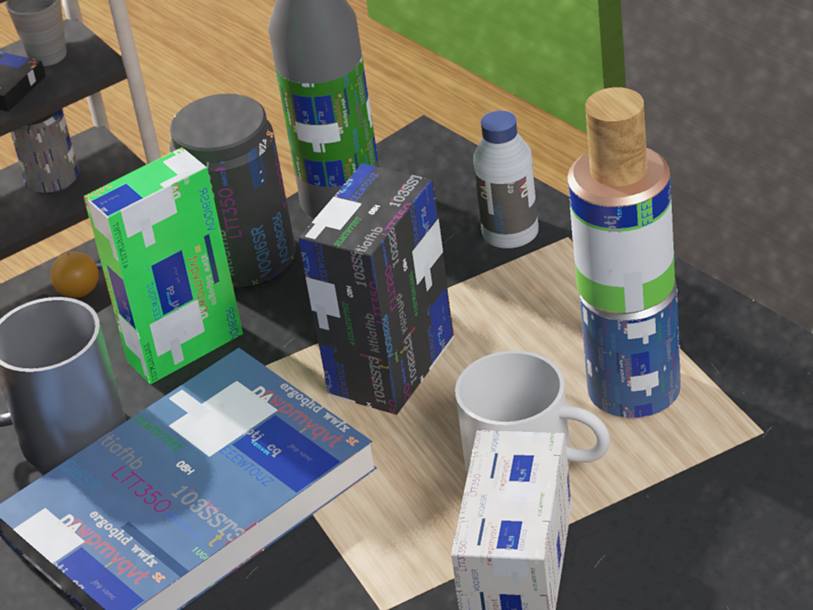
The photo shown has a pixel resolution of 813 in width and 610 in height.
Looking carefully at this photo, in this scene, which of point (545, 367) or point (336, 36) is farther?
point (336, 36)

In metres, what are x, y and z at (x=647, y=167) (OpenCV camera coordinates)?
(0.175, -0.100, 1.569)

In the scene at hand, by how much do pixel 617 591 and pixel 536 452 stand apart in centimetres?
11.5

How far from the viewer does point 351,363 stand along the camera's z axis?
1.71 m

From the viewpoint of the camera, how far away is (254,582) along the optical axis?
1.60 m

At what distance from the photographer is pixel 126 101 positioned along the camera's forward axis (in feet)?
11.89

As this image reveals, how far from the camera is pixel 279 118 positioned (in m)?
3.53

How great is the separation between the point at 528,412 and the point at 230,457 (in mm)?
235

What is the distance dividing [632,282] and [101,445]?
43.7cm

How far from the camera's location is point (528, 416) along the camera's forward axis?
169.0 cm

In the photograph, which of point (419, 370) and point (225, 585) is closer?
point (225, 585)

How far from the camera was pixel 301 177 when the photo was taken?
1.91 m

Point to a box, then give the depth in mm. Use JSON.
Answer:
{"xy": [512, 522], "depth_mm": 1512}

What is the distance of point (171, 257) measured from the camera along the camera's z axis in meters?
1.73

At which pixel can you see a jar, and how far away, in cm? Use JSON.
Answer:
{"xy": [240, 182], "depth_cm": 179.2}

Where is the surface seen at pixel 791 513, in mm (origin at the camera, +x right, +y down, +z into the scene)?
(284, 154, 1592)

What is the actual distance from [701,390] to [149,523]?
1.458ft

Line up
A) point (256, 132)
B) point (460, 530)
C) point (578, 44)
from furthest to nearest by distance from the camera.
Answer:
1. point (578, 44)
2. point (256, 132)
3. point (460, 530)

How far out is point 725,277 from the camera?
7.489ft
